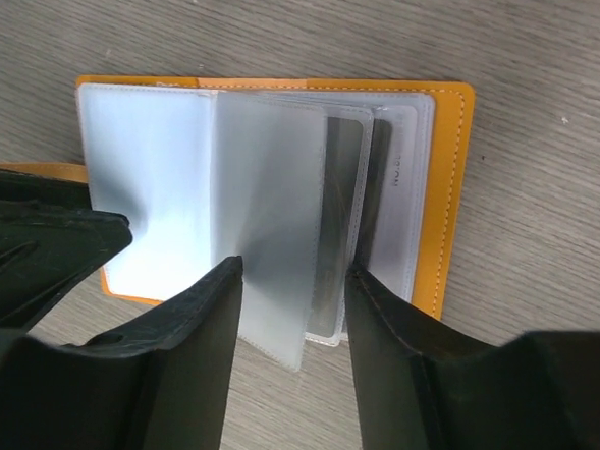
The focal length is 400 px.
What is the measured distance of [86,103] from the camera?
0.16 metres

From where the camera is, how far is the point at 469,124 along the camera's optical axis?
0.14 m

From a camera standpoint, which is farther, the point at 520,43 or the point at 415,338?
the point at 520,43

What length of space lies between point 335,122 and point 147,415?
102 millimetres

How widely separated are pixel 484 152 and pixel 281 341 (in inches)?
4.11

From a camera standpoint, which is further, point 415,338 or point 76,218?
point 76,218

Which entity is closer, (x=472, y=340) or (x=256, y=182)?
(x=472, y=340)

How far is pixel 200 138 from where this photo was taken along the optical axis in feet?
0.51

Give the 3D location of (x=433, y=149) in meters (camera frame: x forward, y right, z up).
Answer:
(0.139, 0.047, 0.027)

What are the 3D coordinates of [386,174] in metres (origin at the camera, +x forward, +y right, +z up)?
(0.141, 0.030, 0.018)

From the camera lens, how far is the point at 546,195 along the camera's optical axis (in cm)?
13.9

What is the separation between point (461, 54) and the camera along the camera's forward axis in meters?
0.13

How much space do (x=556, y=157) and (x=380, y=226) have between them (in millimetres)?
64

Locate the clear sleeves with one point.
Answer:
(276,232)

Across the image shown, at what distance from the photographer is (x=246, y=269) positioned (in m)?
0.16

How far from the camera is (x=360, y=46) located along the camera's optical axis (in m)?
0.14

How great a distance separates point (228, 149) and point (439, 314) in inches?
4.15

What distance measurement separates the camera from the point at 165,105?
15.3 cm
